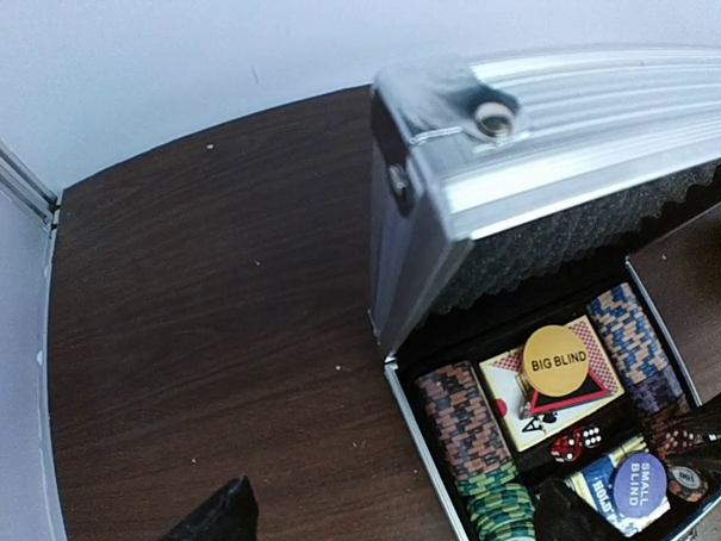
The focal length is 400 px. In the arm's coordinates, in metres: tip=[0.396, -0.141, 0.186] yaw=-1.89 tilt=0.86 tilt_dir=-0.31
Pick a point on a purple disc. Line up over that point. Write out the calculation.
Purple disc: pixel (641, 477)
Where the gripper would land: (398, 485)
Gap right in the image ≈ 0.167 m
Gap up in the image ≈ -0.009 m
Image right, in the arm's axes = (cos(yaw), sin(yaw)) = (cos(-1.89), sin(-1.89)) = (-0.314, -0.949)
Image up, in the arm's axes = (-sin(yaw), cos(yaw)) = (0.949, -0.314)
Move = gap right × image right + gap up × image up = 0.167 × (-0.314, -0.949) + (-0.009) × (0.949, -0.314) = (-0.061, -0.156) m
Goal = tip + move = (0.396, -0.141) + (-0.061, -0.156) = (0.335, -0.297) m
Length of the move = √((-0.061)² + (-0.156)²) = 0.168 m
Already lined up (within 0.02 m)? 0.168 ≥ 0.02, so no
